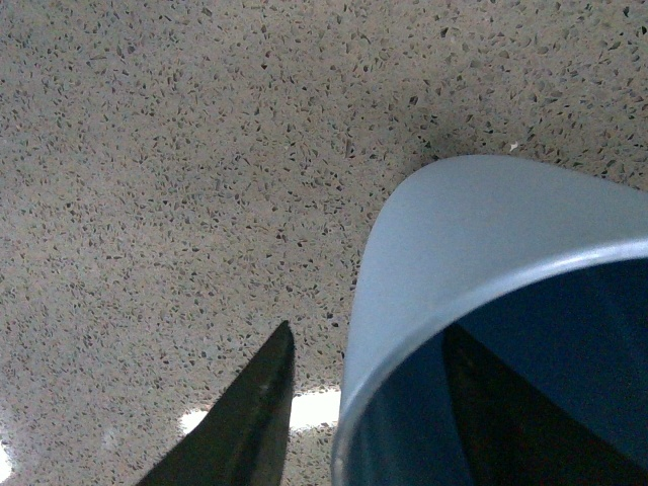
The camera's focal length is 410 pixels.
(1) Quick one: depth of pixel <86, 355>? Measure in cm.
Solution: 21.2 cm
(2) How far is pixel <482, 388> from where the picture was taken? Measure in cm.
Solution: 7.7 cm
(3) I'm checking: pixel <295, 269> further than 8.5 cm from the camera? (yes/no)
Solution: Yes
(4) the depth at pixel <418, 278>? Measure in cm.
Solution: 7.3 cm
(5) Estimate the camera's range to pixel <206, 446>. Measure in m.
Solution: 0.061 m
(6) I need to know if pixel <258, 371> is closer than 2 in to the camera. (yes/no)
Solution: No
